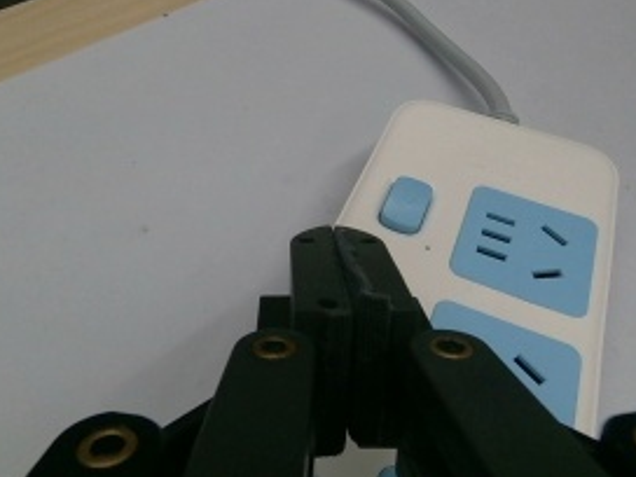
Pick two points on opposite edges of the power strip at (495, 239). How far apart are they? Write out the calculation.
Physical span ≈ 7.4 cm
Endpoints: (363, 168), (606, 300)
Span in pixels = √((606 − 363)² + (300 − 168)²) = 277 px
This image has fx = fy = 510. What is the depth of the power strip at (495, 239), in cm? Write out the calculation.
Depth = focal length × physical span / span in pixels = 510 × 7.4 / 277 = 13.6 cm
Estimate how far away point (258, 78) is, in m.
0.224
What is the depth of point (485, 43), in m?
0.241
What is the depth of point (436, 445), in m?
0.066
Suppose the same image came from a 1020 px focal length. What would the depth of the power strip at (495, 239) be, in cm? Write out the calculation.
Depth = focal length × physical span / span in pixels = 1020 × 7.4 / 277 = 27.2 cm
